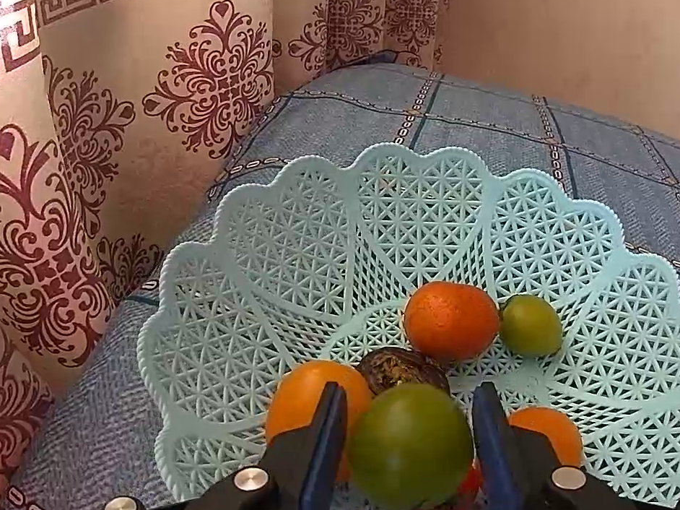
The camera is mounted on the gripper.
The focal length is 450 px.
| the orange fruit at pixel (448, 321) aperture needed | 4.0 cm |
| line length the pale blue lattice plastic basket at pixel (312, 263) to the orange fruit at pixel (448, 321) | 7.4 cm |
| depth reading for the orange fruit at pixel (448, 321) | 17.3 cm |
